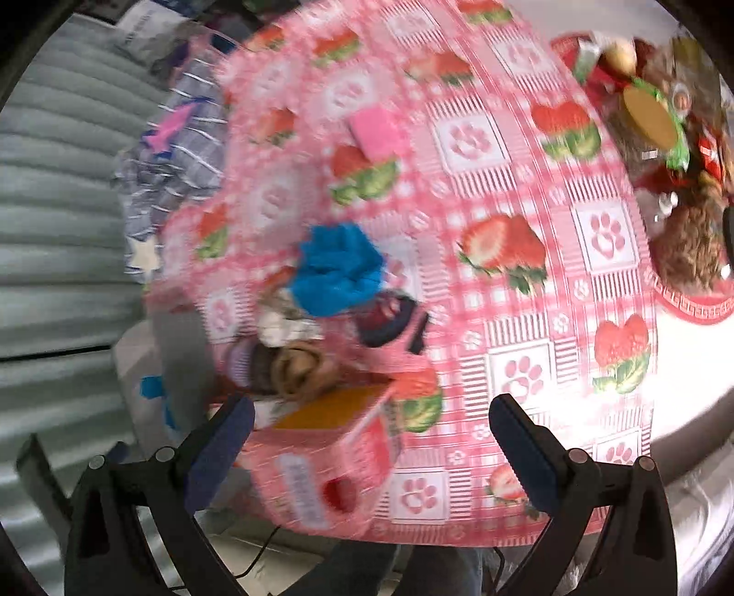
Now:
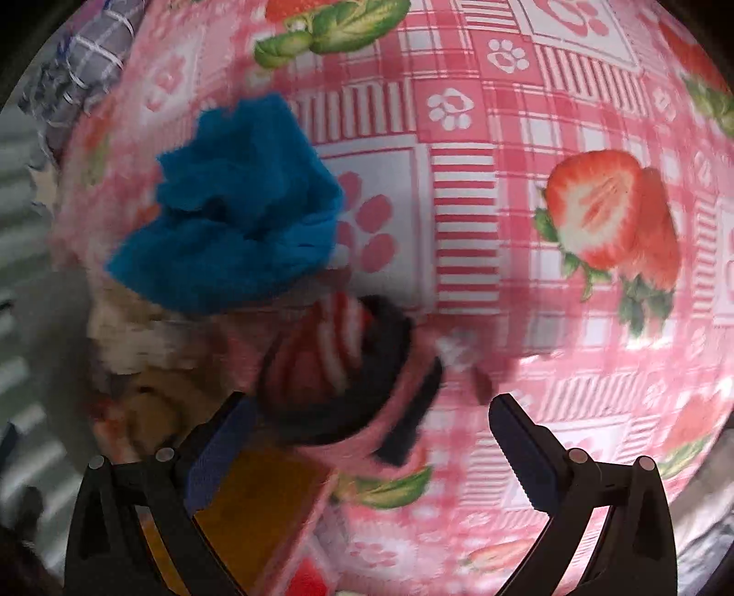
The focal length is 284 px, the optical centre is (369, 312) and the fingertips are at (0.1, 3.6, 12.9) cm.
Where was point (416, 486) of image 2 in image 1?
[436, 406]
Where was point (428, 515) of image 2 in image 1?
[449, 431]
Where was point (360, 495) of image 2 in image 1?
[405, 422]
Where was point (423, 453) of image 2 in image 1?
[435, 376]
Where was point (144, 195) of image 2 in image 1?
[270, 266]
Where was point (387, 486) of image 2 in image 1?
[420, 409]
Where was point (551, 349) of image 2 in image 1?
[479, 308]
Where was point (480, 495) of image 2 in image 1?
[476, 406]
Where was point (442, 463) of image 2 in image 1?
[446, 384]
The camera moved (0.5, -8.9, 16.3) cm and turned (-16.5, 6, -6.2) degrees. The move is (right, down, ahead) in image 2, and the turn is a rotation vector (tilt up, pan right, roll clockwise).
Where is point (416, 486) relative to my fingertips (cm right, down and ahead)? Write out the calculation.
Same point in image 1: (436, 406)
Lens distortion: too large to triangulate
Depth by eye ~ 14.8 cm
Right of the camera ~ 2.8 cm
Down from the camera ~ 10.6 cm
Offset = (right, down, depth) - fingertips = (2.8, 10.6, 14.8) - (0.1, 3.6, 12.9) = (2.7, 7.0, 1.9) cm
Between the fingers? no
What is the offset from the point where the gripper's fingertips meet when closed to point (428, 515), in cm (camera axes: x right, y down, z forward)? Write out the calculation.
Same point in image 1: (449, 431)
Lens distortion: too large to triangulate
Depth by eye ~ 15.5 cm
Right of the camera ~ 4.0 cm
Down from the camera ~ 13.9 cm
Offset = (right, down, depth) - fingertips = (4.0, 13.9, 15.5) - (0.1, 3.6, 12.9) = (3.9, 10.3, 2.6) cm
Between the fingers? no
